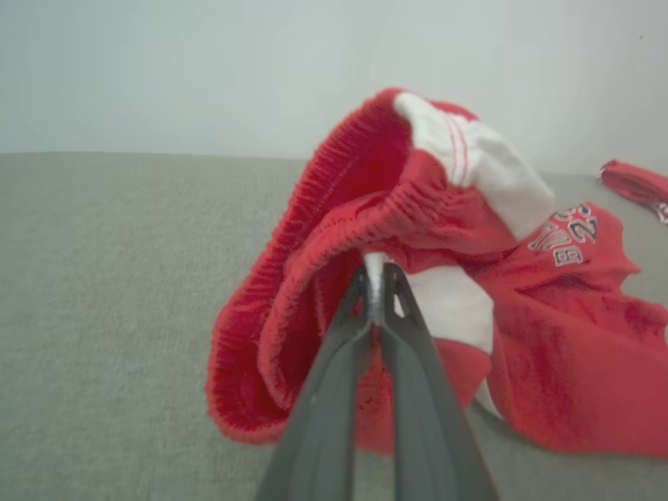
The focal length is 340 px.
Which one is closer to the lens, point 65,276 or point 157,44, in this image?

The nearer one is point 65,276.

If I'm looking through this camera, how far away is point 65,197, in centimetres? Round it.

I'd say 30 cm.

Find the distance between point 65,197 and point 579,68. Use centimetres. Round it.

About 75 cm apart.

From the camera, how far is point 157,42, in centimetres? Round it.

I'd estimate 47 cm.

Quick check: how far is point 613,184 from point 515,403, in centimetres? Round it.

They're about 44 cm apart.

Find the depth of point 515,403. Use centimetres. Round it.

17 cm.

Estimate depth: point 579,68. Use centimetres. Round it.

It's about 55 cm away.

